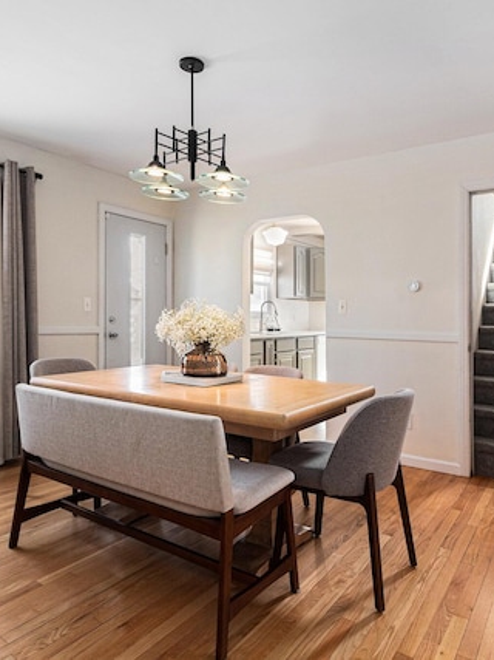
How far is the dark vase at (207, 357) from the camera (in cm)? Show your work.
Edges: (180, 360), (226, 360)
Real span: about 23.9 cm
Span in pixels = 226 - 180 = 46 px
Focal length: about 490 px
Depth = focal length * real span / span in pixels = 490 * 23.9 / 46 = 254.6 cm
